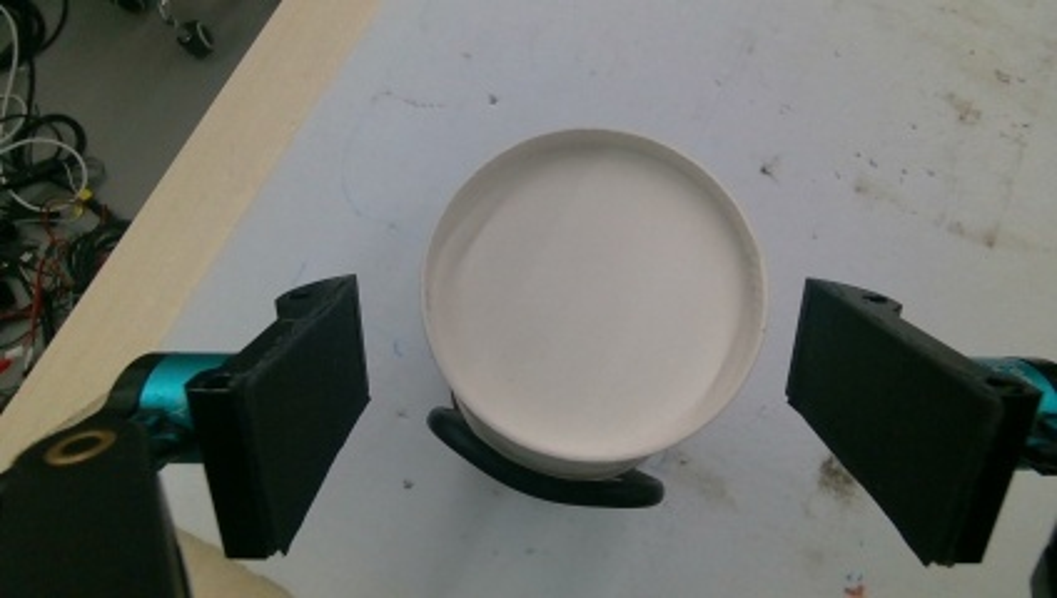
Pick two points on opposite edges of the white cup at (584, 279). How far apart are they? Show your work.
True size: about 5.3 cm
Edge pixels: (517, 145), (667, 446)
Apparent size = sqrt((667 - 517)^2 + (446 - 145)^2) = 336 px
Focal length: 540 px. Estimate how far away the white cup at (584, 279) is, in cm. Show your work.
Distance from the camera = focal length * true size / apparent size = 540 * 5.3 / 336 = 8.5 cm
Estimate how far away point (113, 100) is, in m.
1.06
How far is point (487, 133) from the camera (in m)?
0.30
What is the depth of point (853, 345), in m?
0.09
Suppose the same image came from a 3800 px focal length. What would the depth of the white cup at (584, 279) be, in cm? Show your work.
Distance from the camera = focal length * true size / apparent size = 3800 * 5.3 / 336 = 59.9 cm
